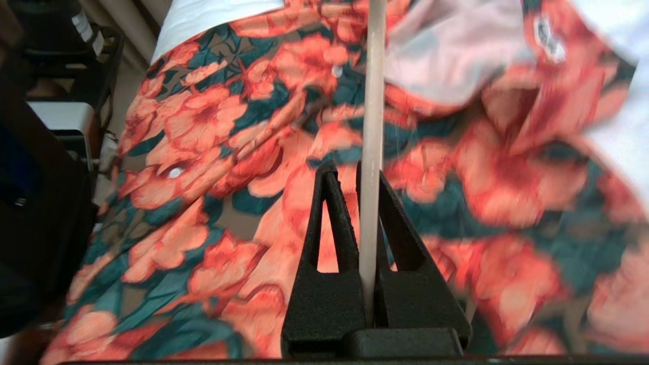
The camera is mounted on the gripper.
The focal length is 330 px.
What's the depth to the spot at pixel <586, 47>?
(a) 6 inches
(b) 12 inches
b

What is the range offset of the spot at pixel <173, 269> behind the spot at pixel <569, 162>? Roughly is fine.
2 inches

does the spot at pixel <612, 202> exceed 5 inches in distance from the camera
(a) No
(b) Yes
b

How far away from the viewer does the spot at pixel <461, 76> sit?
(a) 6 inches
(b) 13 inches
b

